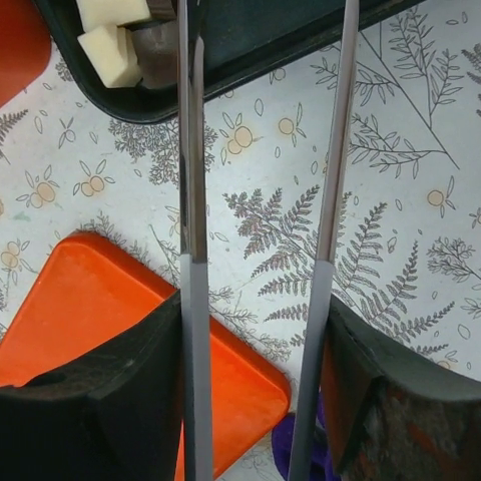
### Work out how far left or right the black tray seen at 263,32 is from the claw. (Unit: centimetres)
right by 0.4 centimeters

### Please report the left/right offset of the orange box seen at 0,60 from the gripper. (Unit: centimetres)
left by 12.4 centimeters

